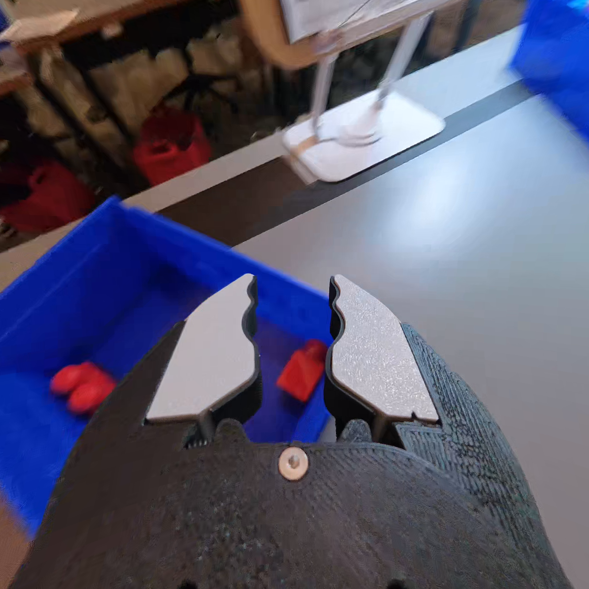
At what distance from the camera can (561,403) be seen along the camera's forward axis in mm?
220

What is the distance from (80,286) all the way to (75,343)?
69 mm

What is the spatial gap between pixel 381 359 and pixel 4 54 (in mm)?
1901

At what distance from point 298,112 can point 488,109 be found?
1.675 meters

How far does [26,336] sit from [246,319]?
0.286 meters

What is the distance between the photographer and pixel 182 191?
0.410m

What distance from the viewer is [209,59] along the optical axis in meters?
2.338

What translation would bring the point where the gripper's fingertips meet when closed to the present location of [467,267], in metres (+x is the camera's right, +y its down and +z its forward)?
(0.202, -0.023, 0.145)

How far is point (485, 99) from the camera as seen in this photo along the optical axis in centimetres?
42.3

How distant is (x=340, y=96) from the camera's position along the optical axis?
5.881 feet

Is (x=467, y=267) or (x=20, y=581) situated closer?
(x=20, y=581)

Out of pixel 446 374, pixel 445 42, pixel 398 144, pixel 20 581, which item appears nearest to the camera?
pixel 20 581

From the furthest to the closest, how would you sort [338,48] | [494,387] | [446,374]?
[338,48], [494,387], [446,374]

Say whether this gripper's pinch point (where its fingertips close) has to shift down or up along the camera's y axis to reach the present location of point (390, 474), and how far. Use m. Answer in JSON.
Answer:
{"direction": "down", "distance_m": 0.044}

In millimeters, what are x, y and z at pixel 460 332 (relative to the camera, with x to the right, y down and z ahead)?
(173, 40, 258)

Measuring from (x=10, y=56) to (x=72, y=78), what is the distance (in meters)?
0.878

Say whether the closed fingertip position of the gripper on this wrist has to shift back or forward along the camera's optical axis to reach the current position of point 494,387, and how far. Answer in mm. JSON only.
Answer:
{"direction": "forward", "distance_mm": 88}

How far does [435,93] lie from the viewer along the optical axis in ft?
1.474

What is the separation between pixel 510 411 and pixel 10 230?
2.429 metres

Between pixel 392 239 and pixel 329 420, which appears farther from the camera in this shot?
pixel 392 239

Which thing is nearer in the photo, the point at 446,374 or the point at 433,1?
the point at 446,374

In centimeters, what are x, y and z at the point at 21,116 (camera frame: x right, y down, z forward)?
(-130.3, -84.9, 117.8)

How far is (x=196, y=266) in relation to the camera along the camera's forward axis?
0.280 metres

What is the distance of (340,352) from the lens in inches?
3.17

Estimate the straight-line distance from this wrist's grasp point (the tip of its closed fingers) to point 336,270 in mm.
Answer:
175

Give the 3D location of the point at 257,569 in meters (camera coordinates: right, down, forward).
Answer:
(-0.006, 0.042, 0.038)

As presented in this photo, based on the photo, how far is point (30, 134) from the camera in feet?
4.246
